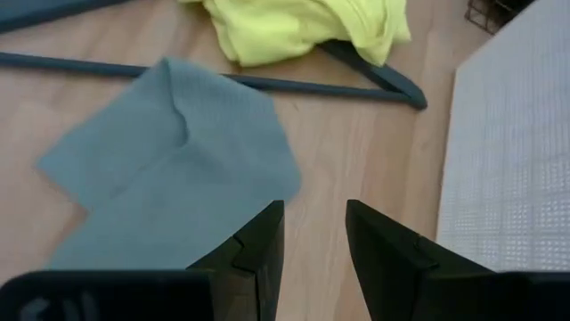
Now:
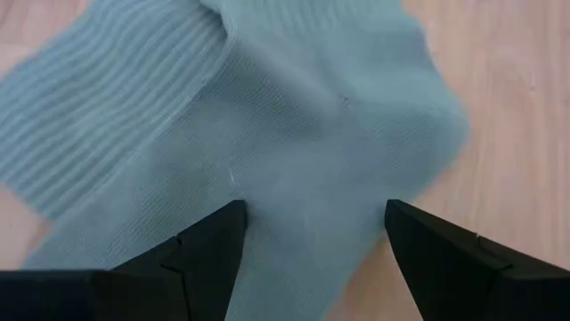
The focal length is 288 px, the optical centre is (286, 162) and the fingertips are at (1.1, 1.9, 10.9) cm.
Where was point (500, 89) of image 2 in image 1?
[322, 168]
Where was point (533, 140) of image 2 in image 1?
[334, 195]
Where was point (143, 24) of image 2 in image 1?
[144, 115]
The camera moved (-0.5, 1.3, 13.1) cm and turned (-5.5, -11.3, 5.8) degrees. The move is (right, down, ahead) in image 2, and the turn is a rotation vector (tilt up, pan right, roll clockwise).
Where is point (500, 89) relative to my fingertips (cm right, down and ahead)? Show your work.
In image 1: (322, 168)
Lens distortion: small
Without the rotation = (322, 168) rotated by (5.5, 11.3, -5.8) degrees = (381, 133)
Disparity in x = 381 - 500 = -119 px
Pixels from centre = 381 - 286 = 95 px
Depth = (focal length * move right - pixels from centre * move ahead) / disparity = (288 * (-0.5) - 95 * 13.1) / (-119) = (-144 - 1244.5) / (-119) = -1388.5 / (-119) = 11.7 cm
Right of the camera = (x - centre x) * depth / focal length = (500 - 286) * 11.7 / 288 = 8.7 cm
Down from the camera = (y - centre y) * depth / focal length = (89 - 162) * 11.7 / 288 = -3.0 cm
Offset = (right, down, depth) - fingertips = (8.7, -3.0, 11.7) - (1.1, 1.9, 10.9) = (7.6, -4.9, 0.8) cm
Would the fingertips close on that exact spot? no
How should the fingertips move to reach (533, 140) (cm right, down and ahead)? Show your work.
In image 1: (334, 195)
Lens distortion: small
Without the rotation = (334, 195) rotated by (5.5, 11.3, -5.8) degrees = (397, 160)
Disparity in x = 397 - 533 = -136 px
Pixels from centre = 397 - 286 = 111 px
Depth = (focal length * move right - pixels from centre * move ahead) / disparity = (288 * (-0.5) - 111 * 13.1) / (-136) = (-144 - 1454.1) / (-136) = -1598.1 / (-136) = 11.8 cm
Right of the camera ≈ 10.3 cm
Down from the camera ≈ -0.9 cm
Offset = (right, down, depth) - fingertips = (10.3, -0.9, 11.8) - (1.1, 1.9, 10.9) = (9.2, -2.8, 0.9) cm
Would the fingertips close on that exact spot? no
